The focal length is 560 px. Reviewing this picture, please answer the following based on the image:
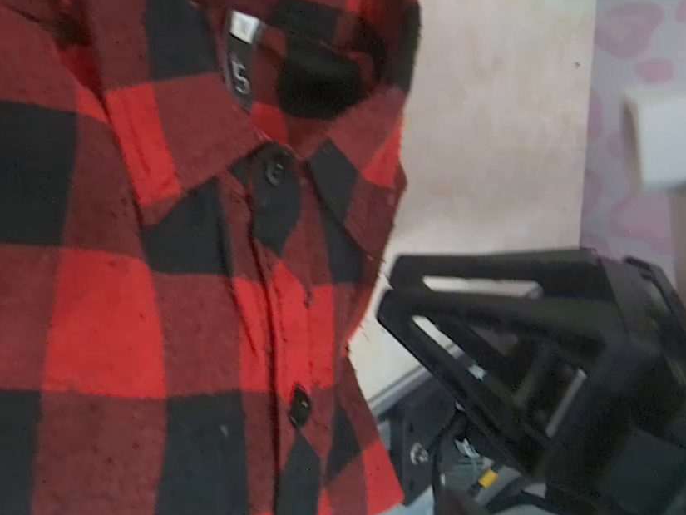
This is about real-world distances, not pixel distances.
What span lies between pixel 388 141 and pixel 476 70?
0.207 m

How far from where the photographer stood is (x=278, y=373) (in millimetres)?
207

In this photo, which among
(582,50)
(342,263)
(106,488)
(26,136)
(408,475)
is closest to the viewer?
(26,136)

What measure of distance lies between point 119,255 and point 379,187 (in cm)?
13.6

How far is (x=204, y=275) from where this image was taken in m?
0.191

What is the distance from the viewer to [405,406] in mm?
408

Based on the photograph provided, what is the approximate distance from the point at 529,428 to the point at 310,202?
112mm

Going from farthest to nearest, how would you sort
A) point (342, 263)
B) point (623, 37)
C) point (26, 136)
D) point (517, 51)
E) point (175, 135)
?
1. point (623, 37)
2. point (517, 51)
3. point (342, 263)
4. point (175, 135)
5. point (26, 136)

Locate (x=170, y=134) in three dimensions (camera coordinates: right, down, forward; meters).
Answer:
(-0.059, -0.039, 0.181)

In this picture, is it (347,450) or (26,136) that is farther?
(347,450)

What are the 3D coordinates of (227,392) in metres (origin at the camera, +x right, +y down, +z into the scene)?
(-0.041, 0.043, 0.192)

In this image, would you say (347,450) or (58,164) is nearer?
(58,164)

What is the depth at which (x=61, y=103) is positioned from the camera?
0.143 m

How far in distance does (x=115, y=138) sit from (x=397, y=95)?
130 mm

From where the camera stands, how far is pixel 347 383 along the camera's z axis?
26.2cm

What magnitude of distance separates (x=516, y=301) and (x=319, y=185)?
8.3 cm

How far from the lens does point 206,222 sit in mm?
194

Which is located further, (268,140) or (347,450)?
(347,450)

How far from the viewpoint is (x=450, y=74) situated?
40.6cm

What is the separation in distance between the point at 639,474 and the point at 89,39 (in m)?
0.221

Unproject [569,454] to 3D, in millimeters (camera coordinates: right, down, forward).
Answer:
(76, 64, 235)

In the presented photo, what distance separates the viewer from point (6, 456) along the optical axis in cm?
13.5

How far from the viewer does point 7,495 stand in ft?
0.446
